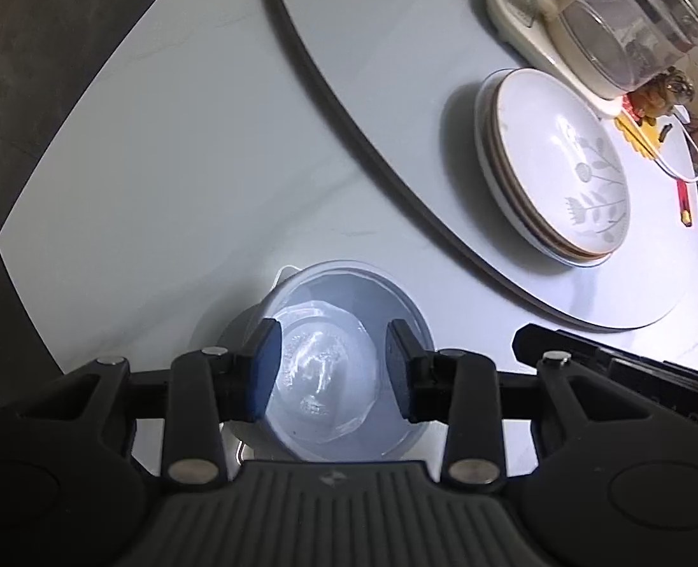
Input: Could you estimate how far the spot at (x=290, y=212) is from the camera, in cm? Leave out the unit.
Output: 33.2
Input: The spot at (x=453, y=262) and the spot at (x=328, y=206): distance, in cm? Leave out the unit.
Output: 11.5
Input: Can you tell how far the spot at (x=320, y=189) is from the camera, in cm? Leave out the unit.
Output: 34.8
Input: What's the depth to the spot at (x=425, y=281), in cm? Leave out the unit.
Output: 36.9
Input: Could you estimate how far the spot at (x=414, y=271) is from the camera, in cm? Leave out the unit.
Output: 36.6
